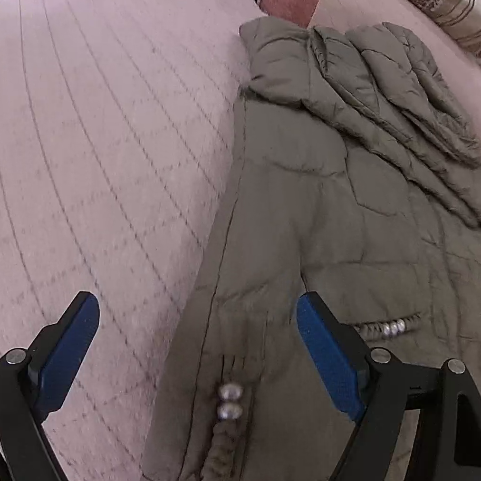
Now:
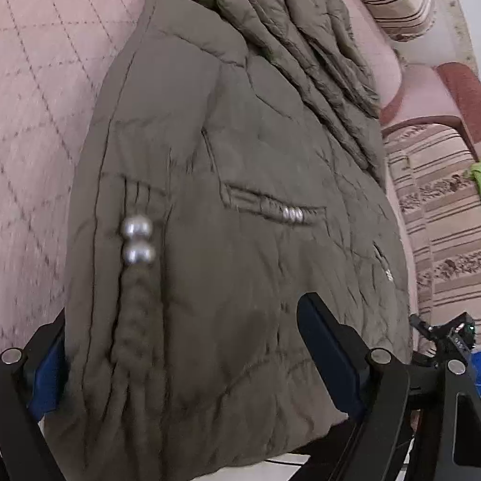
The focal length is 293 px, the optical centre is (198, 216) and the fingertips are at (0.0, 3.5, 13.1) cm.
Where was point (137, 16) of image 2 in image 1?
[230, 140]
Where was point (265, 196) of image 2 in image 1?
[364, 324]
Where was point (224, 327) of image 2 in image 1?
[296, 457]
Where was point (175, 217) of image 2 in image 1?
[267, 375]
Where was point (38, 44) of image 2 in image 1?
[138, 207]
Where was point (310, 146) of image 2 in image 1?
[416, 237]
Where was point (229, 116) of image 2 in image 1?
[331, 247]
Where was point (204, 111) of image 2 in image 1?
[302, 254]
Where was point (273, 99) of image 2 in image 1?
[375, 201]
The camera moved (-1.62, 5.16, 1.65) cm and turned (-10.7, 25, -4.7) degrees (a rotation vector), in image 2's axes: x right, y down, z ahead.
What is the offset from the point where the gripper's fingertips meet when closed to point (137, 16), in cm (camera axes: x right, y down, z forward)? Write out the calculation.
Same point in image 1: (230, 140)
Lens distortion: too large to triangulate
Estimated depth ≈ 18.9 cm
Right of the camera ≈ -4.8 cm
Down from the camera ≈ -15.8 cm
From the fingertips = (right, down, depth) − fingertips = (-4.8, -15.8, 18.9) − (0.0, 3.5, 13.1) = (-4.8, -19.3, 5.8) cm
Between the fingers? no
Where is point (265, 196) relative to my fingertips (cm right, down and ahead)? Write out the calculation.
Same point in image 1: (364, 324)
Lens distortion: too large to triangulate
Estimated depth ≈ 16.1 cm
Right of the camera = (x − centre x) × depth ÷ focal length = (265 − 198) × 16.1 ÷ 293 = 3.7 cm
Down from the camera = (y − centre y) × depth ÷ focal length = (196 − 216) × 16.1 ÷ 293 = -1.1 cm
From the fingertips = (right, down, depth) − fingertips = (3.7, -1.1, 16.1) − (0.0, 3.5, 13.1) = (3.7, -4.6, 3.0) cm
Between the fingers? no
